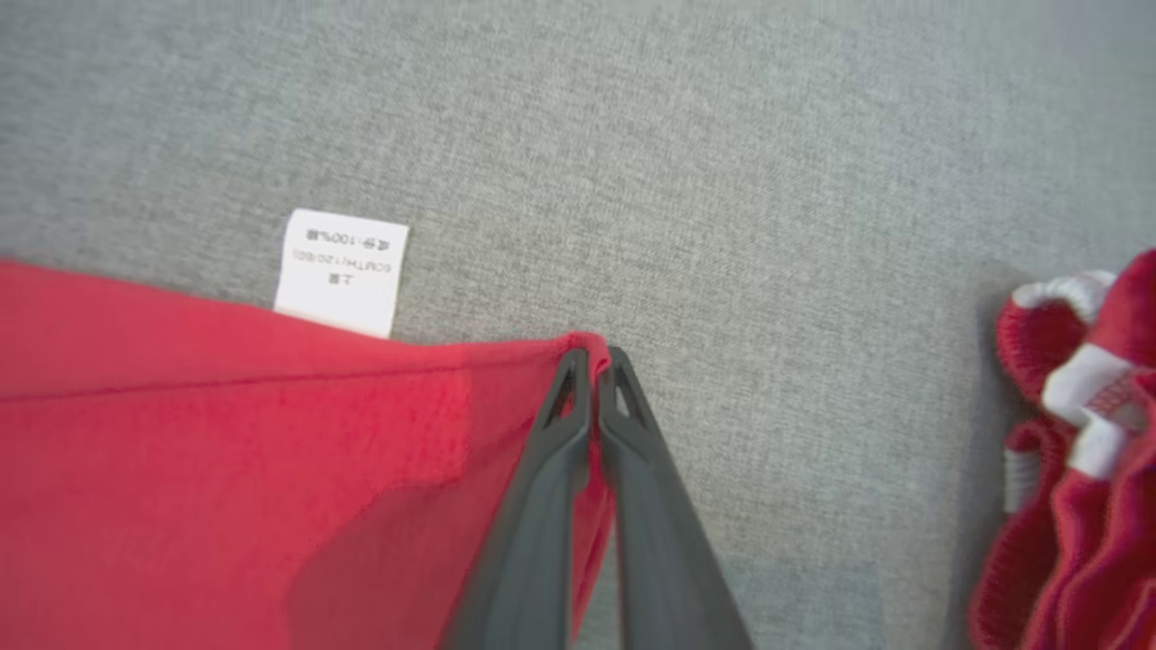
Edge to edge, the white care label spans 3 cm.
The camera sees the white care label at a depth of 10 cm.
